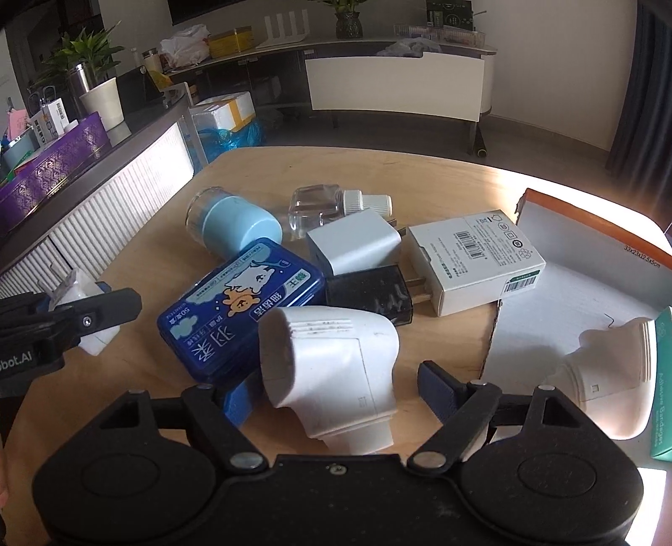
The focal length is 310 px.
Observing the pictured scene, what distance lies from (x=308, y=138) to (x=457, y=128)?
2.179ft

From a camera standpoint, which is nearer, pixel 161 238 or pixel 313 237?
pixel 313 237

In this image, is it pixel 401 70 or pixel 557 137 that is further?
pixel 557 137

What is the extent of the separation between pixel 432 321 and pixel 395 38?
113.0 cm

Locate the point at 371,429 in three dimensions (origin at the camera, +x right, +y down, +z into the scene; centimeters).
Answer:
(1.3, 5.2, 11.3)

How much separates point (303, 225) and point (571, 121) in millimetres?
1530

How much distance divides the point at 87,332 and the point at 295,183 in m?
0.232

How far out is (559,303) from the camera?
170 mm

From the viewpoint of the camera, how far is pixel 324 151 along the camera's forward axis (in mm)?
329

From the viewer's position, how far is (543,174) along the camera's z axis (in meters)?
0.949

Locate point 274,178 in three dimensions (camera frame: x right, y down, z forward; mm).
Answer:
(-64, -119, 302)

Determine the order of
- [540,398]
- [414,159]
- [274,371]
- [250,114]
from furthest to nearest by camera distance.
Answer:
[250,114] > [414,159] > [274,371] > [540,398]

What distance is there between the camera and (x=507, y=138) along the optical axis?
1.126 meters

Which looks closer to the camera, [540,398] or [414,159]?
[540,398]

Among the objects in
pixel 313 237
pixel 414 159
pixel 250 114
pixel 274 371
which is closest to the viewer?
pixel 274 371

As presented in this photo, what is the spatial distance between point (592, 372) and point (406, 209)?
189 mm

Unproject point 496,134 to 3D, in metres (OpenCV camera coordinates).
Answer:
(0.716, -0.723, 1.154)

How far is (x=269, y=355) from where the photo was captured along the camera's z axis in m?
0.118

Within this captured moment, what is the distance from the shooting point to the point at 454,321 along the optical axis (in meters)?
0.176

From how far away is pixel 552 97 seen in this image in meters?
0.937

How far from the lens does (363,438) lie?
0.370ft

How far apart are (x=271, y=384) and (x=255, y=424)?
0.159 ft

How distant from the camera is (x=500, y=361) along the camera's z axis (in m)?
0.153
